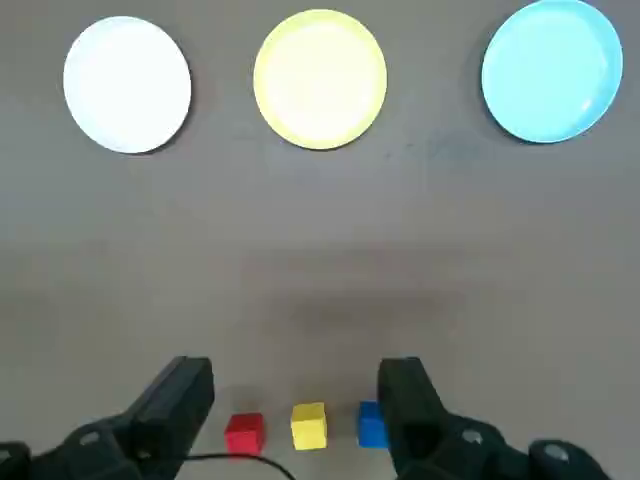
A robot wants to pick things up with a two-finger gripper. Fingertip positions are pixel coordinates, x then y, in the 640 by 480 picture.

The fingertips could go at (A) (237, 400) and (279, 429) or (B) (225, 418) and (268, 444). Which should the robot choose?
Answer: B

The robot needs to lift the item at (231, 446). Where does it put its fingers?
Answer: [[227, 417], [268, 444]]

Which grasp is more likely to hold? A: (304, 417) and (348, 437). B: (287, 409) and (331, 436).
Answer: B

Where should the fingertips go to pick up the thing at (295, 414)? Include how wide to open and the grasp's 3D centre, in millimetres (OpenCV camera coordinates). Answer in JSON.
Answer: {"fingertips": [[288, 424], [331, 421]], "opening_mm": 69, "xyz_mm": [-20, 284, 613]}

